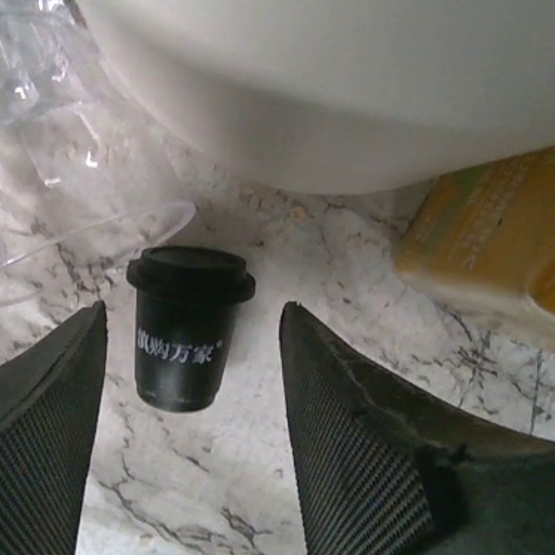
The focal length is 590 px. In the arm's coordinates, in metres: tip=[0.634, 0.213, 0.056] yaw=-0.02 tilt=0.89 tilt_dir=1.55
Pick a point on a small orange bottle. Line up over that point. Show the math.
Small orange bottle: at (549, 244)
Where the gripper would land: (181, 319)
Error right in the picture ≈ 0.069 m
Error up in the picture ≈ 0.018 m
Picture right, in the arm's axes = (cos(yaw), sin(yaw)) = (cos(-0.02), sin(-0.02)) = (1.000, -0.020)
Picture up, in the arm's axes = (-sin(yaw), cos(yaw)) = (0.020, 1.000)
Move = error right × picture right + error up × picture up = 0.069 × (1.000, -0.020) + 0.018 × (0.020, 1.000) = (0.069, 0.017) m
Target = tip + move = (0.634, 0.213) + (0.069, 0.017) = (0.703, 0.230) m
Distance to move = √(0.069² + 0.017²) = 0.071 m
Lined up before moving (within 0.02 m)? 0.071 ≥ 0.02, so no
